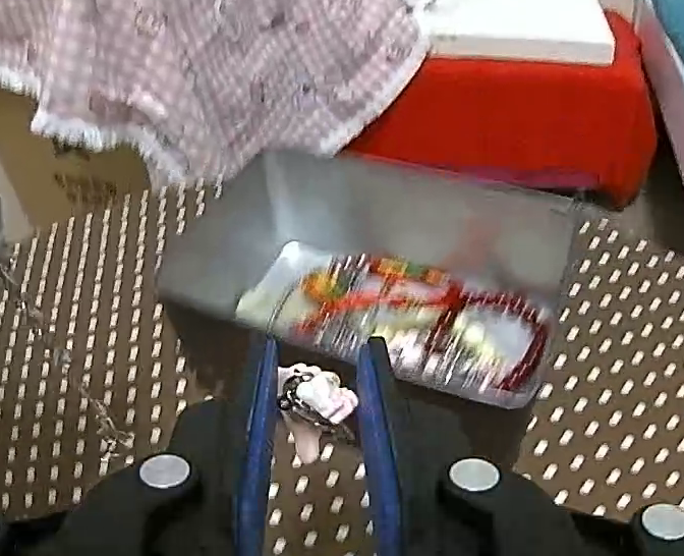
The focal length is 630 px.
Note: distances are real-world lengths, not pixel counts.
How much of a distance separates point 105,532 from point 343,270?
23.4 centimetres

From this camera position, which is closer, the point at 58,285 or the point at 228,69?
the point at 58,285

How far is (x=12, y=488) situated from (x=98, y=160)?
83.6 cm

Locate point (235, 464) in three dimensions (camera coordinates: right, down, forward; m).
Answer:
(-0.014, 0.026, 0.083)

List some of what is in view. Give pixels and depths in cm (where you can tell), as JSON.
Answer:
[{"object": "pink-and-white charm", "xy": [319, 398]}, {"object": "red-covered block", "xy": [507, 106], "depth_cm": 116.6}, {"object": "pink checked cloth", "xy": [163, 14], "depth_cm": 74.6}, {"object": "chain", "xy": [103, 420]}, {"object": "clear plastic box", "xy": [364, 208]}]

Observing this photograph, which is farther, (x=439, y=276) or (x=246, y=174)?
(x=439, y=276)

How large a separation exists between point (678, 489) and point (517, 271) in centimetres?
11.8

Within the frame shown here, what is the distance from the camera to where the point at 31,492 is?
0.239 metres

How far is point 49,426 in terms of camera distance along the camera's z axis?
0.263 metres

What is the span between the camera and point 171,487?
0.076 metres

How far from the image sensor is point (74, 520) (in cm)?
6.8

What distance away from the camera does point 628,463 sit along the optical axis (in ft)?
0.747

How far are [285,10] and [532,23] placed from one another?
0.495m

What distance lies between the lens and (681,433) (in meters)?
0.232

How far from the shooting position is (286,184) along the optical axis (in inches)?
11.35

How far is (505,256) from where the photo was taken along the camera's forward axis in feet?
0.870

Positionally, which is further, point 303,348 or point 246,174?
point 246,174

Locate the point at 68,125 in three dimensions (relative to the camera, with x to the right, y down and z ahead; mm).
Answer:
(-348, -188, 731)
